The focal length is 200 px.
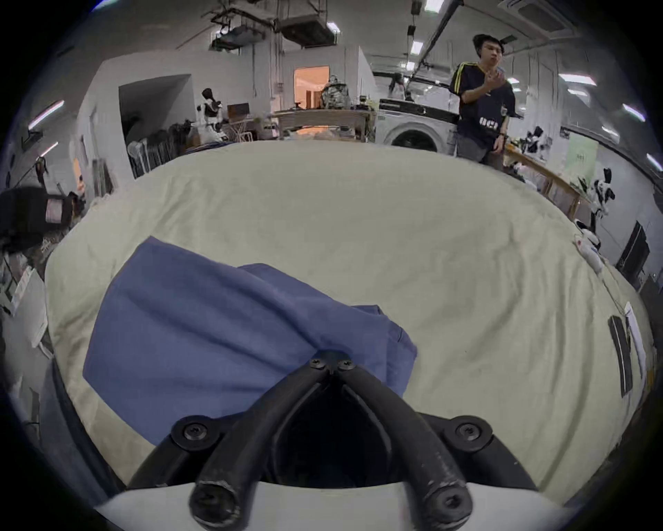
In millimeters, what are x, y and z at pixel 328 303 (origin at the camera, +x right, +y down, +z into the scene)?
(-2, 25, 129)

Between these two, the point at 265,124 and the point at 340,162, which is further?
the point at 265,124

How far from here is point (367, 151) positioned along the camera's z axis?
1.942 ft

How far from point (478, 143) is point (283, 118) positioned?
4.770 feet

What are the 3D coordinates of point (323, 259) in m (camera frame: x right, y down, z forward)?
(-0.008, -0.007, 0.196)

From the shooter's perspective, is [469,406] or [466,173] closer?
[469,406]

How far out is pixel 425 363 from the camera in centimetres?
12.5

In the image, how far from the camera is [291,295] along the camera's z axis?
13.7 cm

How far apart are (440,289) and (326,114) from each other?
5.120 feet

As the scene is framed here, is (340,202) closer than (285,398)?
No

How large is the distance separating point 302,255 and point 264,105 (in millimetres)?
6436

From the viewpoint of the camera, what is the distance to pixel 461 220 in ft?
0.854

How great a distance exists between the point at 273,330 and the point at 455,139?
5.142 ft

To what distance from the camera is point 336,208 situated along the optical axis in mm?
268

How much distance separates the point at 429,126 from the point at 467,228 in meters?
1.264

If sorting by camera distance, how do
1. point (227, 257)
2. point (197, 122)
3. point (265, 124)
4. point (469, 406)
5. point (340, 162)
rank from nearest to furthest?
point (469, 406), point (227, 257), point (340, 162), point (197, 122), point (265, 124)

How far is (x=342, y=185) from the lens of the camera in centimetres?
33.3

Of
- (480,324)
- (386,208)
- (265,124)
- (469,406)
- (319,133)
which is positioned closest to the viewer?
(469,406)

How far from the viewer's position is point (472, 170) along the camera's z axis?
1.781ft

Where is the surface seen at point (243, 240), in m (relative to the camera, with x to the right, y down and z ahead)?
(-0.104, -0.030, 0.217)

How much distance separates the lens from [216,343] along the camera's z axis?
0.360 feet

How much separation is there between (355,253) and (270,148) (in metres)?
0.670

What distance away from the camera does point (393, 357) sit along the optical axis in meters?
0.113
